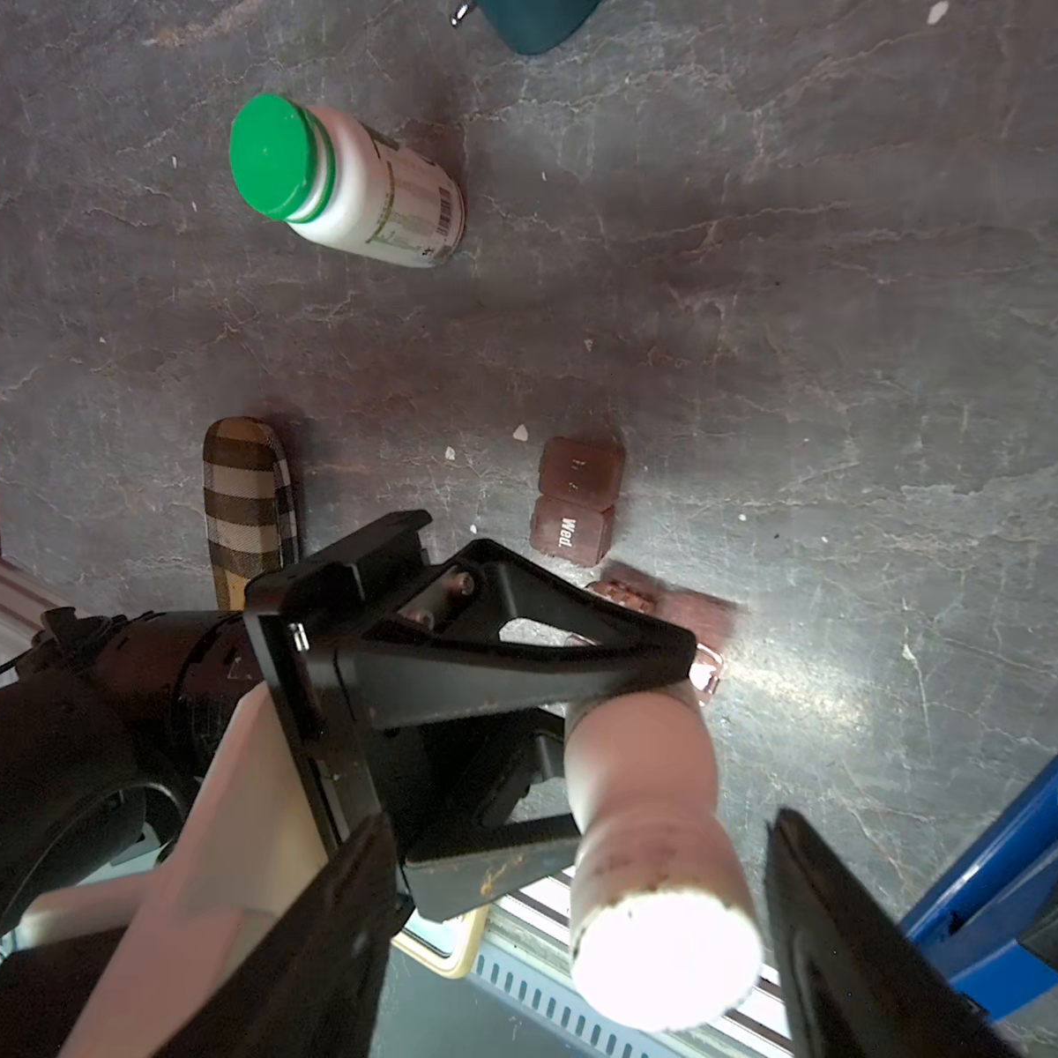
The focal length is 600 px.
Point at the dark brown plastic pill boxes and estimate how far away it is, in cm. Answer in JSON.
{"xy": [575, 499], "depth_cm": 30.1}
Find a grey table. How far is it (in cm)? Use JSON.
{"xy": [1020, 367], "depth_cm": 24.1}
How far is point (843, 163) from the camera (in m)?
0.250
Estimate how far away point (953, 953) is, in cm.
26.7
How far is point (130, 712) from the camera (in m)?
0.179
